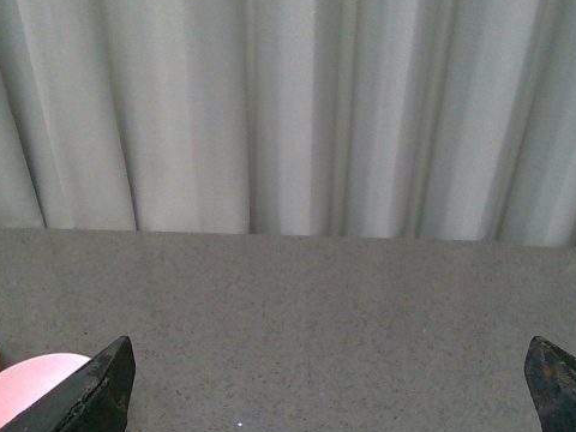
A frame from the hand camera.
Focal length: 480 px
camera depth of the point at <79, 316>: 0.55 m
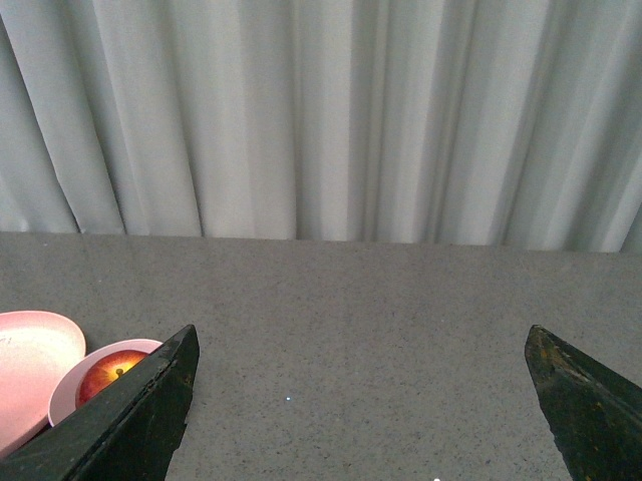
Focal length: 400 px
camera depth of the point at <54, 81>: 0.58 m
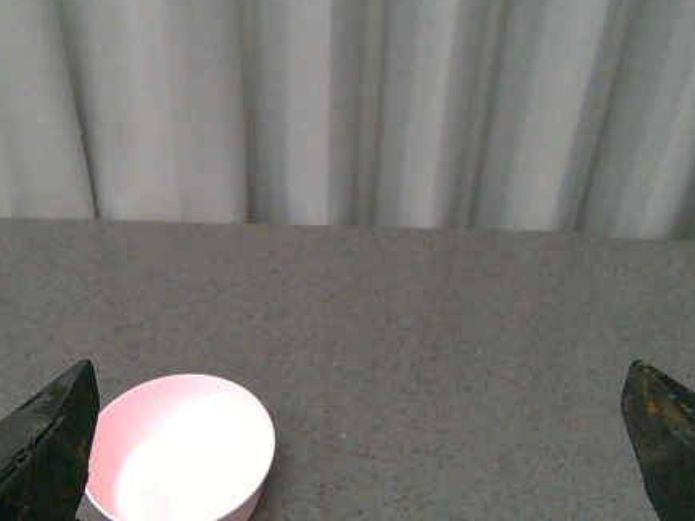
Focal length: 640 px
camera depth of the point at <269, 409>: 0.49 m
